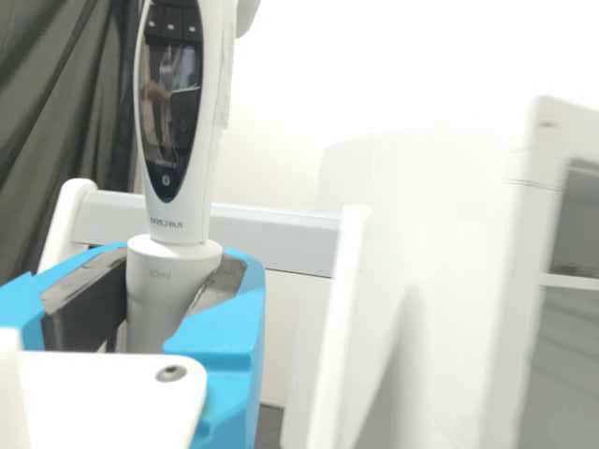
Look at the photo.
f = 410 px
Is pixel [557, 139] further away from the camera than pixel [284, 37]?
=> No
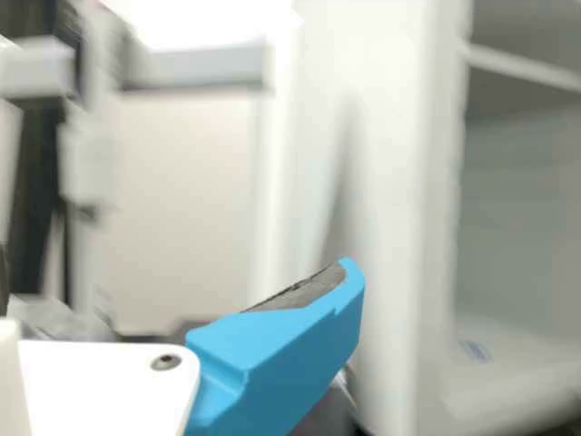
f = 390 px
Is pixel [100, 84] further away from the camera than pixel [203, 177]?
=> No
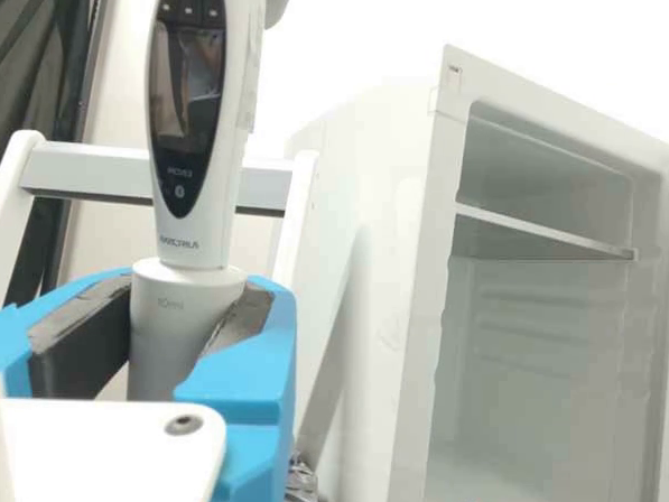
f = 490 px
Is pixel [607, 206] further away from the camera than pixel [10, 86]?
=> No
